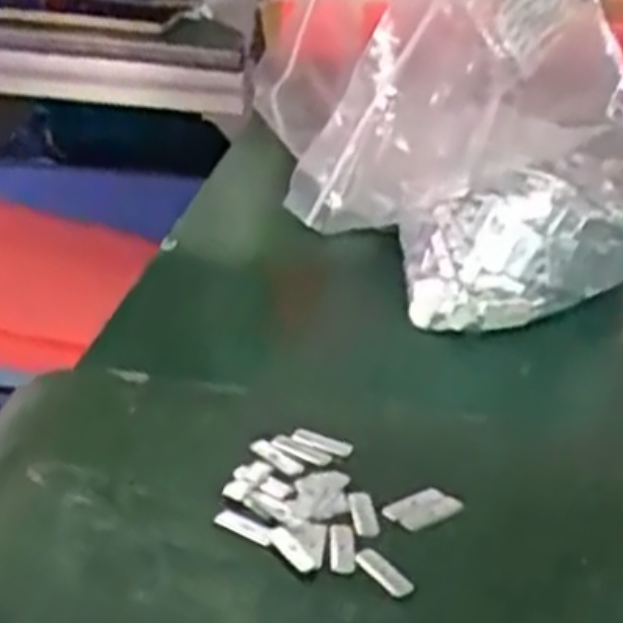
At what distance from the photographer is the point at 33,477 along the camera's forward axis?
1.317 feet

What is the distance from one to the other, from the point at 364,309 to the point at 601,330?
0.120 metres

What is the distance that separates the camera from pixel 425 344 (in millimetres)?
525

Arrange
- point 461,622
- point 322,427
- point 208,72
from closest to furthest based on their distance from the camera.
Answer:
point 461,622
point 322,427
point 208,72

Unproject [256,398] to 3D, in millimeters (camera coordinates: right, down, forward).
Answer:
(-23, 38, 463)

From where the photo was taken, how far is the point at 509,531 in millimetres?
389

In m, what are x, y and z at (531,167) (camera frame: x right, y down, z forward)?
(0.107, -0.069, 0.537)

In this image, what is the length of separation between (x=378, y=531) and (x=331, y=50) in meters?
0.299

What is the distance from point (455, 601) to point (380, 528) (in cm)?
4.2

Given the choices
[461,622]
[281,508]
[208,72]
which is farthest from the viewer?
[208,72]

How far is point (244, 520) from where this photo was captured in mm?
386

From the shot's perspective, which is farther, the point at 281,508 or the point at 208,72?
the point at 208,72

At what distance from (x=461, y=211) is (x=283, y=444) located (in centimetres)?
17.1

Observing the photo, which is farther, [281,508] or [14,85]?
[14,85]

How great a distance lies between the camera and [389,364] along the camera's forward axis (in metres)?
0.501

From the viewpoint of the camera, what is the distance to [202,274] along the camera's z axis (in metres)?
0.594

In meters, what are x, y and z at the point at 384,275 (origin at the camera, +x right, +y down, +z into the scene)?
(0.040, -0.019, 0.599)

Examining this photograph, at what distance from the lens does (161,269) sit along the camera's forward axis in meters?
0.592

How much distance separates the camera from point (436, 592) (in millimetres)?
358

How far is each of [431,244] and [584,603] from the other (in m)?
0.233

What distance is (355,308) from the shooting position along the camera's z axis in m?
0.565

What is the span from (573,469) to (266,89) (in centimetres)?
27.0

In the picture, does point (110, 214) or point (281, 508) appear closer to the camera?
point (281, 508)
